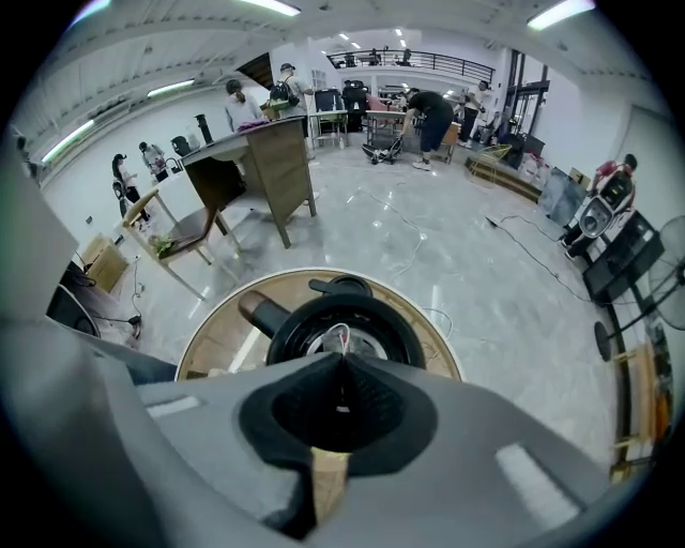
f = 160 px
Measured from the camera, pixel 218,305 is 34.3 centimeters away.
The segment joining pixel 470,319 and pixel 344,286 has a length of 86.1 centimeters.
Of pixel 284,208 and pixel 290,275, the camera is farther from pixel 284,208.
